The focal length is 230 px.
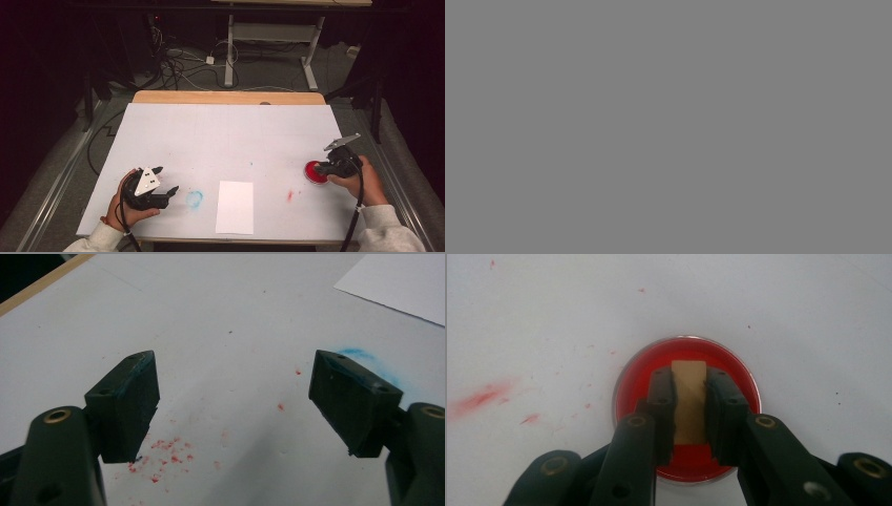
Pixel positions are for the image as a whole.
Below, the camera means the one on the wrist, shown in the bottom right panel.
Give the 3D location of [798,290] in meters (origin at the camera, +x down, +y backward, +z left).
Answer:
(-0.062, -0.157, -0.090)

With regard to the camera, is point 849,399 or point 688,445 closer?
point 688,445

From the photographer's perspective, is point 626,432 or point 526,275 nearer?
point 626,432

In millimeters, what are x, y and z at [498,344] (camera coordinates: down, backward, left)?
(-22, -140, 105)

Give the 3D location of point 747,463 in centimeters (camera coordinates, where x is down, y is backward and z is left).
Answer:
(2.6, -7.2, -2.5)

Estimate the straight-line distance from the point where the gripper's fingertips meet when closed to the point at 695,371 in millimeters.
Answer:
17

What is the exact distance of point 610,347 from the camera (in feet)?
0.467

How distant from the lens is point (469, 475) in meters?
0.124

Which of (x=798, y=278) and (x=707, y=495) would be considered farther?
(x=798, y=278)

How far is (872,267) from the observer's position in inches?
6.42

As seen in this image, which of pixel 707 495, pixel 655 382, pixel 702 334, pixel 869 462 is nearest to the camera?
pixel 869 462

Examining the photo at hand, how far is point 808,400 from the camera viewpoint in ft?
0.462

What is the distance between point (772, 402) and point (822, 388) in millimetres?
34

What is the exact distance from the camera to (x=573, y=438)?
0.130 meters

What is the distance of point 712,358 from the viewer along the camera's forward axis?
13.1cm

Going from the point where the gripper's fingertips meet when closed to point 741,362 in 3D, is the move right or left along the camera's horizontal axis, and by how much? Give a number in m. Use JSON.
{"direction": "right", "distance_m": 0.032}

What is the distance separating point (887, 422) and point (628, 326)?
17.2cm

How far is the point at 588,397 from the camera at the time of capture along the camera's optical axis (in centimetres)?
13.5

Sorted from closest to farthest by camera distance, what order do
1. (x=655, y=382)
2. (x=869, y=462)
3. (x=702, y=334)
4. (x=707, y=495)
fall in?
(x=869, y=462), (x=655, y=382), (x=707, y=495), (x=702, y=334)

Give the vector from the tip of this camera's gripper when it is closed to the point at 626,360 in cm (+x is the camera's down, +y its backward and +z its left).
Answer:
(-1.8, -2.9, 3.5)

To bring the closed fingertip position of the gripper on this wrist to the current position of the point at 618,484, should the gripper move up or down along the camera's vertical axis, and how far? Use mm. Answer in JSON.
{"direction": "down", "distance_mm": 17}

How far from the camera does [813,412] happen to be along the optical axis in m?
0.139

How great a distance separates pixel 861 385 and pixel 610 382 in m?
0.159

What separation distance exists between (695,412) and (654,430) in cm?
3.2

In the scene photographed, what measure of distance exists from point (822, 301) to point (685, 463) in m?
0.142

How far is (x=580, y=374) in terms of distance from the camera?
13.8cm

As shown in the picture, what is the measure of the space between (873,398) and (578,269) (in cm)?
20.9
